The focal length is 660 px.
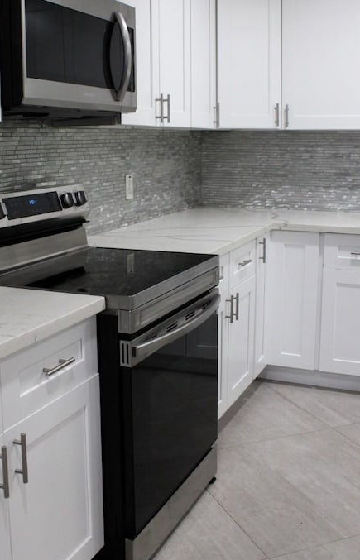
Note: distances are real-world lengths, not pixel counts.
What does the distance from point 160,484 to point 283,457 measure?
846 mm

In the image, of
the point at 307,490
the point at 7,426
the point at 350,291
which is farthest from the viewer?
the point at 350,291

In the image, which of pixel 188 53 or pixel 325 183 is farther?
pixel 325 183

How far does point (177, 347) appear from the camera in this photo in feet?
7.04

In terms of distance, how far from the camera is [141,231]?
3.02 m

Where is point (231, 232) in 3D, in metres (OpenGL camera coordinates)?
(0.23, 0.21, -2.99)

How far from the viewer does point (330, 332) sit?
3.45m

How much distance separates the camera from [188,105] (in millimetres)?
3043

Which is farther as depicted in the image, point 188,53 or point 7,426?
point 188,53

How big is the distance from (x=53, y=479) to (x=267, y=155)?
268 centimetres

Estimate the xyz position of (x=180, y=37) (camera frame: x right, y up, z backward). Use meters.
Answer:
(0.00, 1.09, -2.91)

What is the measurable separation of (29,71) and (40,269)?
66cm

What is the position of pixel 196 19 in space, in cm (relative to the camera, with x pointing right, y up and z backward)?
(8, 124, -308)

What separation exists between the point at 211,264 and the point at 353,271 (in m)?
1.23

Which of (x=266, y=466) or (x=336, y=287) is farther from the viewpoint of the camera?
(x=336, y=287)

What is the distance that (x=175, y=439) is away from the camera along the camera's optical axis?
2185 mm

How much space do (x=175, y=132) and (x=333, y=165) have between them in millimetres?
933

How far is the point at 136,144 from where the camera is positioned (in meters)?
3.18

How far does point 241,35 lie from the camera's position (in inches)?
134

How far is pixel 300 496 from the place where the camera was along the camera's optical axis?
8.26 feet

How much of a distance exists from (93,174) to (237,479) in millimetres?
1366

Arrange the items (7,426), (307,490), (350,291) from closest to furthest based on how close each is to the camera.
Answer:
(7,426) < (307,490) < (350,291)

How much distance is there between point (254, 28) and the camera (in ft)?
11.2
